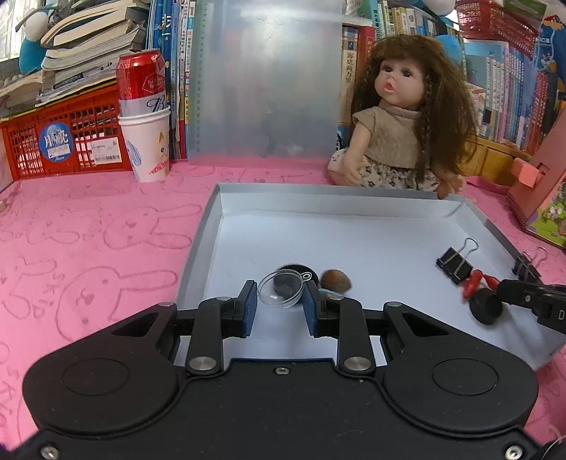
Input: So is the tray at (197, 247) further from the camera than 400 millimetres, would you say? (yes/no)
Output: no
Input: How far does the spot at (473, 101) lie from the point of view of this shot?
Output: approximately 357 millimetres
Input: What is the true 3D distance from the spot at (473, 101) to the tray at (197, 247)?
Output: approximately 515 millimetres
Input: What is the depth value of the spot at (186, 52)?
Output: approximately 317 millimetres
